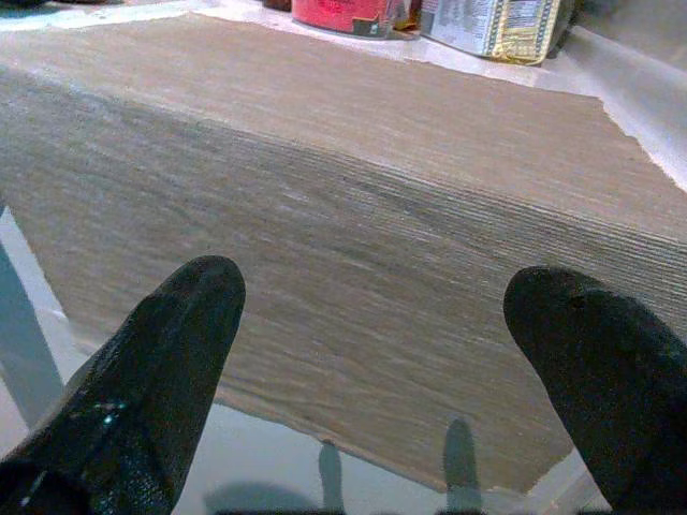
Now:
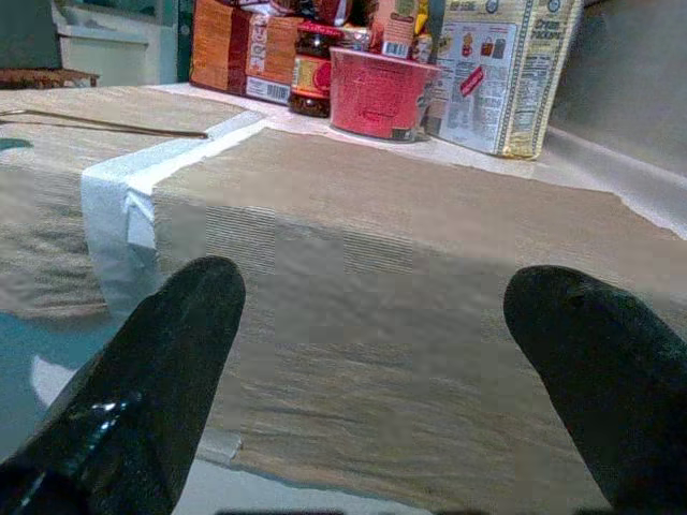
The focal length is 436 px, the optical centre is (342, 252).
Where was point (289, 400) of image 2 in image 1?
hidden
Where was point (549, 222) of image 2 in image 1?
[462, 117]
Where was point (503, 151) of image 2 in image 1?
[494, 52]
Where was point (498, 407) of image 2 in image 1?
[350, 332]
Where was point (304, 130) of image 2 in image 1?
[254, 21]
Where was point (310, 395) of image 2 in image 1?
hidden
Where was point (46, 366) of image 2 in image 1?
out of view
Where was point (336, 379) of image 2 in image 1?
hidden
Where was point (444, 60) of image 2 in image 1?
out of view
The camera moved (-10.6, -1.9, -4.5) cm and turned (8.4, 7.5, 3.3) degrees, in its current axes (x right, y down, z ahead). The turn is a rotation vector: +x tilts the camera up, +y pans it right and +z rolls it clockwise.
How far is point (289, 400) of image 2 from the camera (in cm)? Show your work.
Match in image 1: hidden, so can't triangulate
Depth by eye: about 26.7 cm
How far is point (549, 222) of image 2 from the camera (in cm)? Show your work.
Match in image 1: (462, 117)
Lens distortion: small
Corrected for the turn = (462, 117) rotated by (-8.4, -7.5, -3.3) degrees = (394, 182)
Disparity in x = 394 - 549 = -155 px
Pixels from centre = 394 - 342 = 52 px
Depth = (focal length * move right - pixels from centre * move ahead) / disparity = (436 * (-10.6) - 52 * (-4.5)) / (-155) = (-4621.6 - (-234)) / (-155) = -4387.6 / (-155) = 28.3 cm
